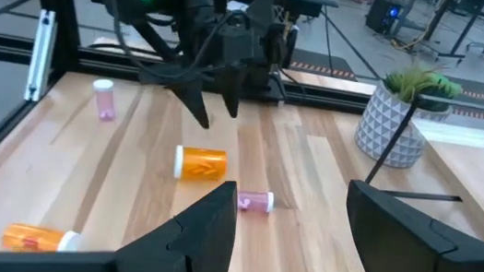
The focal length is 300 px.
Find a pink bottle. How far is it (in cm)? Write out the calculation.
Pixel: (102, 85)
Endpoints: (102, 79), (105, 120)
Apparent span = √((105 − 102)² + (120 − 79)²) = 41 px
Physical span ≈ 6.6 cm
Distance = focal length × physical span ÷ apparent span = 300 × 6.6 ÷ 41 = 48.3 cm
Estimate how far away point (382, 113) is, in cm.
52.8
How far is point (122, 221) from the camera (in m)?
0.350
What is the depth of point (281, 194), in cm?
44.3
